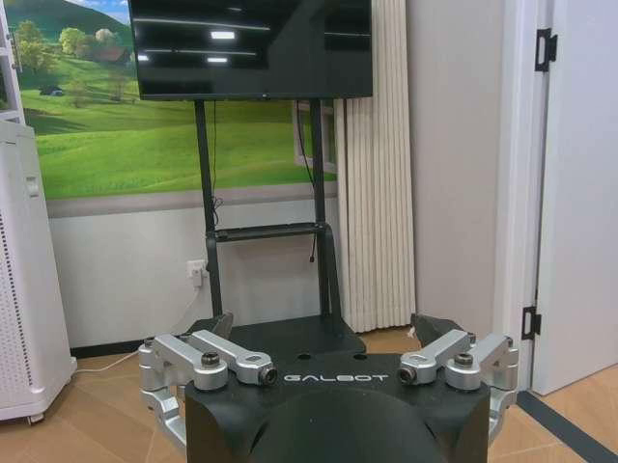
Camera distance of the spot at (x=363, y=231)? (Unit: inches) Around 73.0 inches
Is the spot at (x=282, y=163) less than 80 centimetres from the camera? No
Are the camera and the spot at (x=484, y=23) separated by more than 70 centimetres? Yes
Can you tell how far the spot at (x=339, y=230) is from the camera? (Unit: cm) Around 186.9 centimetres
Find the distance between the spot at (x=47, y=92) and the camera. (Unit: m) Around 1.617 metres
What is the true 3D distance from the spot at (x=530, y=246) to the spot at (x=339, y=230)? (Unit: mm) Around 829 millimetres
